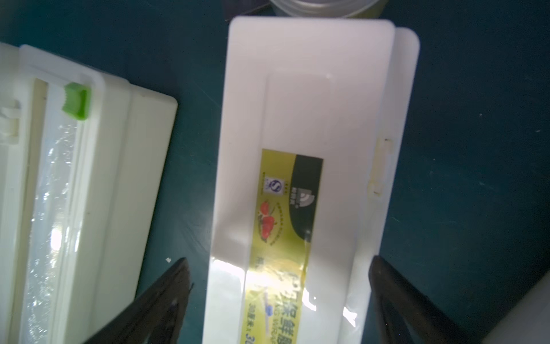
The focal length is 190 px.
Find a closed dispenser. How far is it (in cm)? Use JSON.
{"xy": [297, 104], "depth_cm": 8.7}
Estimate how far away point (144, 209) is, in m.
0.202
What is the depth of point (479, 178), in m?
0.148
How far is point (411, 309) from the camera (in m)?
0.064
